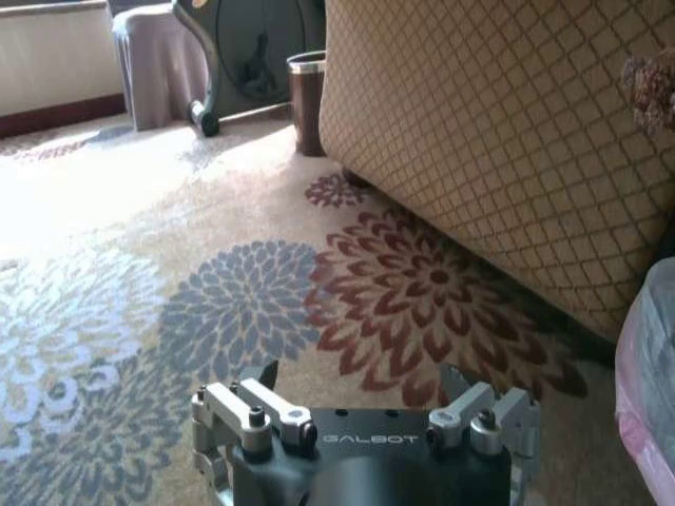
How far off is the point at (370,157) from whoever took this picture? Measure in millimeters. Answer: 863 mm.
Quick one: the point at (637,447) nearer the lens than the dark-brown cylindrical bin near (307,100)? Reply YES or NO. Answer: YES.
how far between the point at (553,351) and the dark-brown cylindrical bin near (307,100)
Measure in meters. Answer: 0.970 m.
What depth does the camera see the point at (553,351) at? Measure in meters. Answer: 0.550 m.
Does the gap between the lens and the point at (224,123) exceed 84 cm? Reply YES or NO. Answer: YES.
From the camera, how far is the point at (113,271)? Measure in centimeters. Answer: 82.9 cm.
